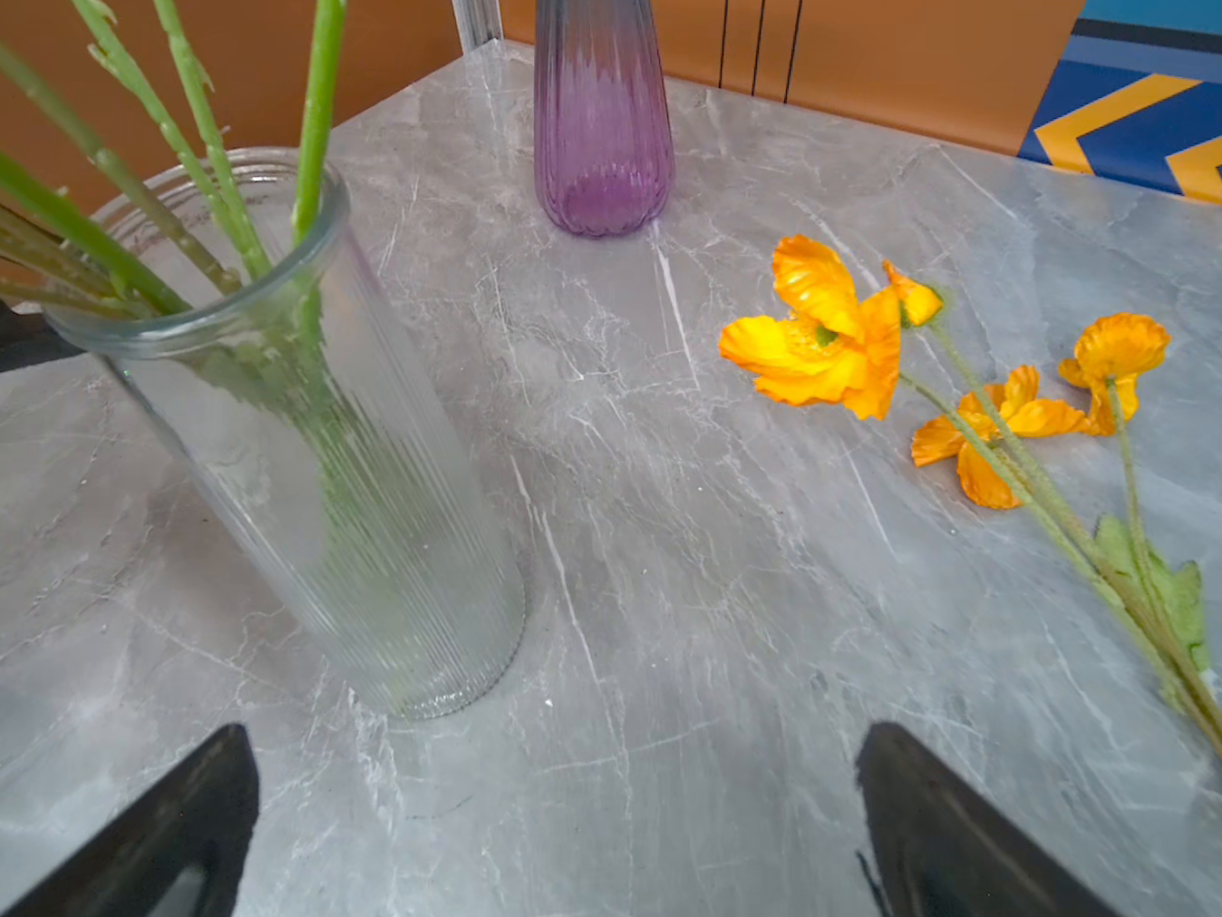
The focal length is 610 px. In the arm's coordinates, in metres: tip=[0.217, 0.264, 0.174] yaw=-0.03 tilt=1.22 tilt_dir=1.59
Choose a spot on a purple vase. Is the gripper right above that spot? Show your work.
Purple vase: at (605, 144)
Going straight down, the gripper lands at: (611, 894)
Error right in the image ≈ 0.026 m
Error up in the image ≈ 0.380 m
Image right, in the arm's axes = (cos(yaw), sin(yaw)) = (cos(-0.03), sin(-0.03)) = (1.000, -0.030)
Image up, in the arm's axes = (-sin(yaw), cos(yaw)) = (0.030, 1.000)
Move = error right × image right + error up × image up = 0.026 × (1.000, -0.030) + 0.380 × (0.030, 1.000) = (0.037, 0.379) m
Target = tip + move = (0.217, 0.264) + (0.037, 0.379) = (0.254, 0.643) m
Length of the move = √(0.037² + 0.379²) = 0.381 m
Lined up (within 0.02 m)? 0.381 ≥ 0.02, so no
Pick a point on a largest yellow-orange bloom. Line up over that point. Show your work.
Largest yellow-orange bloom: at (822, 356)
Going straight down, the gripper lands at: (611, 894)
Error right in the image ≈ 0.084 m
Error up in the image ≈ 0.118 m
Image right, in the arm's axes = (cos(yaw), sin(yaw)) = (cos(-0.03), sin(-0.03)) = (1.000, -0.030)
Image up, in the arm's axes = (-sin(yaw), cos(yaw)) = (0.030, 1.000)
Move = error right × image right + error up × image up = 0.084 × (1.000, -0.030) + 0.118 × (0.030, 1.000) = (0.088, 0.115) m
Target = tip + move = (0.217, 0.264) + (0.088, 0.115) = (0.305, 0.379) m
Length of the move = √(0.088² + 0.115²) = 0.145 m
Lined up to begin with (within 0.02 m)? 0.145 ≥ 0.02, so no
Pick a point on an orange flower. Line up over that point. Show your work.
Orange flower: at (1124, 345)
Going straight down, the gripper lands at: (611, 894)
Error right in the image ≈ 0.259 m
Error up in the image ≈ 0.187 m
Image right, in the arm's axes = (cos(yaw), sin(yaw)) = (cos(-0.03), sin(-0.03)) = (1.000, -0.030)
Image up, in the arm's axes = (-sin(yaw), cos(yaw)) = (0.030, 1.000)
Move = error right × image right + error up × image up = 0.259 × (1.000, -0.030) + 0.187 × (0.030, 1.000) = (0.265, 0.179) m
Target = tip + move = (0.217, 0.264) + (0.265, 0.179) = (0.482, 0.443) m
Length of the move = √(0.265² + 0.179²) = 0.320 m
Lined up to begin with (within 0.02 m)? 0.320 ≥ 0.02, so no
